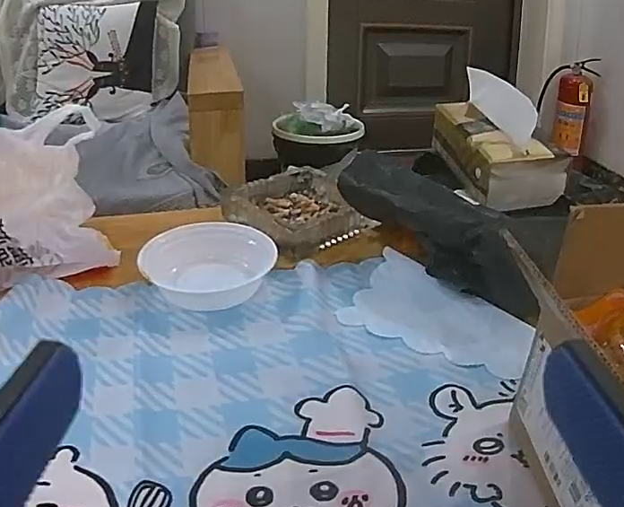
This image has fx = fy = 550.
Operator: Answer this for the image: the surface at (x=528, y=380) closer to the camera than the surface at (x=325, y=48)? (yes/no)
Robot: yes
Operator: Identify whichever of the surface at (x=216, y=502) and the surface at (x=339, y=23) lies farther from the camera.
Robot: That would be the surface at (x=339, y=23).
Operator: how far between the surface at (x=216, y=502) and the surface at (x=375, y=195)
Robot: Roughly 0.349 m.
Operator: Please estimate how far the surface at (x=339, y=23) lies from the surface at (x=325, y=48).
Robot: Approximately 0.246 m.
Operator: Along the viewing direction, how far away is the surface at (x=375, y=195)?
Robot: I'd estimate 0.568 m.
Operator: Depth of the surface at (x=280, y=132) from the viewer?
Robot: Close to 1.571 m.
